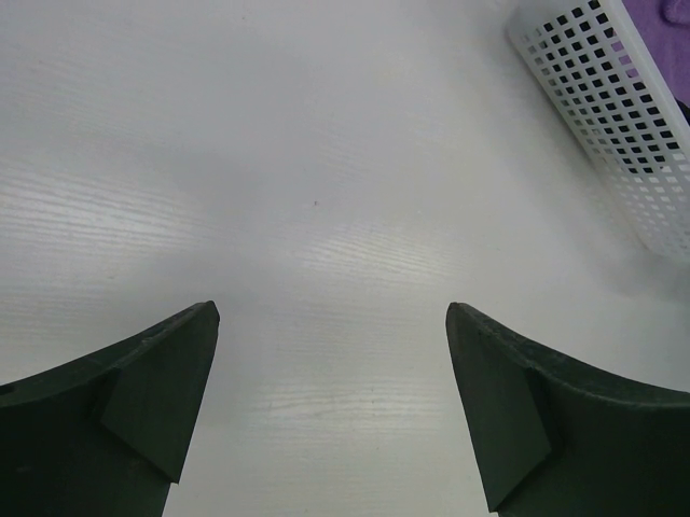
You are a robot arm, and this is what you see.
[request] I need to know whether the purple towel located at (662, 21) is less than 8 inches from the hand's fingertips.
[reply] No
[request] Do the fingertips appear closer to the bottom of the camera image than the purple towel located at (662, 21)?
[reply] Yes
